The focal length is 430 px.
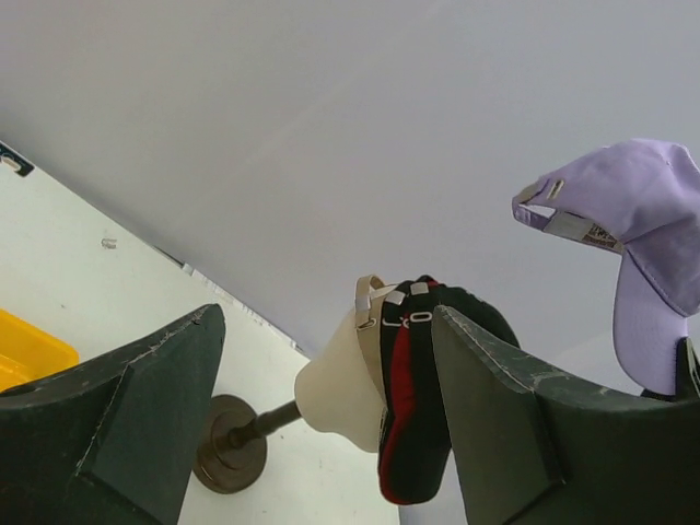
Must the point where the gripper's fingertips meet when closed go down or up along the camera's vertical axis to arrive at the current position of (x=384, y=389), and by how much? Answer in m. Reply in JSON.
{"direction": "down", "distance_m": 0.121}

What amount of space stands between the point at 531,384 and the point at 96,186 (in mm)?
833

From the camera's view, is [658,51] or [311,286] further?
[311,286]

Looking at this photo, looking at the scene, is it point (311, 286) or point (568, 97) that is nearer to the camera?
point (568, 97)

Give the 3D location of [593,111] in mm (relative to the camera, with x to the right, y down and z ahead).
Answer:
(395, -245, 667)

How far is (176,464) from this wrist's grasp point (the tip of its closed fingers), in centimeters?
6.4

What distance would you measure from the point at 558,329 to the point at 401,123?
25.32 inches

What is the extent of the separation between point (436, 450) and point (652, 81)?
0.622m

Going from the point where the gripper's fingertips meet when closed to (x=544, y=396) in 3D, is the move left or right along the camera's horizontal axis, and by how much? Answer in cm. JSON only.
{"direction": "right", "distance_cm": 3.8}

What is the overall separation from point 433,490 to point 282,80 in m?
0.598

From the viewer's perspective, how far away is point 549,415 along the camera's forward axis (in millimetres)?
63

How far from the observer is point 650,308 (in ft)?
1.191

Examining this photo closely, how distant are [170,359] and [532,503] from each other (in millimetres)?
83

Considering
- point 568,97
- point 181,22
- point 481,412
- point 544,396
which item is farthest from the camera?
point 568,97

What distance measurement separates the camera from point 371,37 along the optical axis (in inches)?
23.69

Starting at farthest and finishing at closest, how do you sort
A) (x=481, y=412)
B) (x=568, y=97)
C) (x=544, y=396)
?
(x=568, y=97), (x=481, y=412), (x=544, y=396)

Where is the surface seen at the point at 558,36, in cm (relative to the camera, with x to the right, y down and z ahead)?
(30.6, -32.5, 60.0)

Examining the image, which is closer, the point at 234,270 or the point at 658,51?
the point at 658,51

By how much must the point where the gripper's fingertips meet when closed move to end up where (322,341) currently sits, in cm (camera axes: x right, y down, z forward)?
(-4.2, 16.3, 88.2)

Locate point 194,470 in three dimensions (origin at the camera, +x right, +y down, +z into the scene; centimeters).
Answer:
(-22.1, 30.5, 63.7)

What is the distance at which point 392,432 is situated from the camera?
482 mm

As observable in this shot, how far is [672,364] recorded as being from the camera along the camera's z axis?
37.5cm

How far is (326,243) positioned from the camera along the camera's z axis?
2.752ft

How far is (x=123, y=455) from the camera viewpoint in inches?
3.25

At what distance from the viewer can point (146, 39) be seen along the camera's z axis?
1.956ft

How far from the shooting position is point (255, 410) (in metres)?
0.798

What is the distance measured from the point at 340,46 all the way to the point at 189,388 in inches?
23.77
